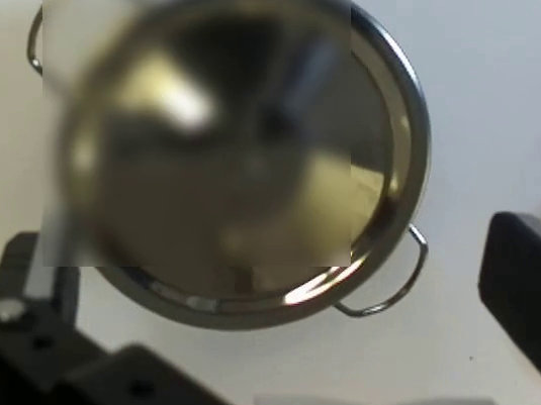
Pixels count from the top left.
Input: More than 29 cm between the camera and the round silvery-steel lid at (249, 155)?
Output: no
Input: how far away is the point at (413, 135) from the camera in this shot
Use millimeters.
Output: around 204 mm
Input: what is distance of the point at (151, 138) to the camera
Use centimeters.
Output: around 18.9 cm
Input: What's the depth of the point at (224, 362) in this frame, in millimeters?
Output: around 297 mm
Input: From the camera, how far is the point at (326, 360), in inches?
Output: around 12.0 in
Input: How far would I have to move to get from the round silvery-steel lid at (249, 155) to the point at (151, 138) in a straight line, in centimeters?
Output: around 2.6 cm
